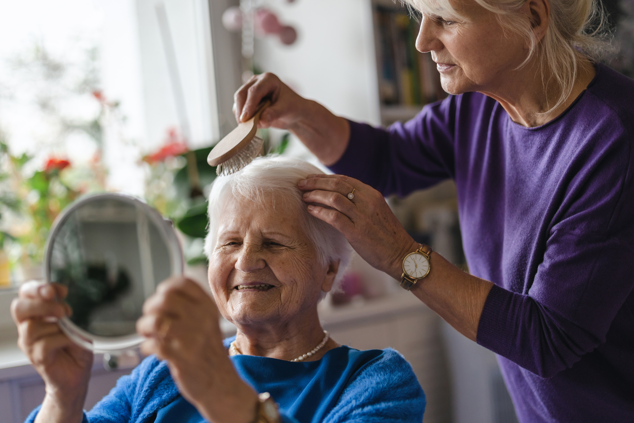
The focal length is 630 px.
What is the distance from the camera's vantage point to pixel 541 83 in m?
1.19

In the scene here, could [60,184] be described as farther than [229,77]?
No

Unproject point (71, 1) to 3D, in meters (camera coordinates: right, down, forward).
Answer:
(-0.88, -0.75, 2.29)

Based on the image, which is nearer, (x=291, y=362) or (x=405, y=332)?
(x=291, y=362)

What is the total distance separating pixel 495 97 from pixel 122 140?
1518mm

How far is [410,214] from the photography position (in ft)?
8.64

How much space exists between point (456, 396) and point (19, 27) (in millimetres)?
2031

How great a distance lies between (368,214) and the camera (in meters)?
1.09

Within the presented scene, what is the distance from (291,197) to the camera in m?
1.23

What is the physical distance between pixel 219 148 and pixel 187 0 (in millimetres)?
1627

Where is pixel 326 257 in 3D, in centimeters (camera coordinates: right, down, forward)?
(2, 9, 128)

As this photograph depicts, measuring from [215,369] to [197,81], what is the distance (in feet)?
6.79

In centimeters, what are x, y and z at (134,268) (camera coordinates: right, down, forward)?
(-26, 8, 91)

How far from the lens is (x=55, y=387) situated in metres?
0.90

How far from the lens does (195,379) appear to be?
742mm

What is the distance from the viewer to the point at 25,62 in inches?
85.3

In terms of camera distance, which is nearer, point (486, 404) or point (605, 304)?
point (605, 304)

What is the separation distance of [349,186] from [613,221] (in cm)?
44

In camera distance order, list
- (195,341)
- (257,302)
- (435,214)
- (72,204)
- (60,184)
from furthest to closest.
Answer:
1. (435,214)
2. (60,184)
3. (257,302)
4. (72,204)
5. (195,341)

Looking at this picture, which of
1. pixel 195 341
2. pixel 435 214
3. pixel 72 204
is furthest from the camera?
pixel 435 214

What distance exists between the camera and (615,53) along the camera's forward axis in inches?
74.2

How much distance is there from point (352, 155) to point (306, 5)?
4.38 ft

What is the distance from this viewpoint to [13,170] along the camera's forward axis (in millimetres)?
2067
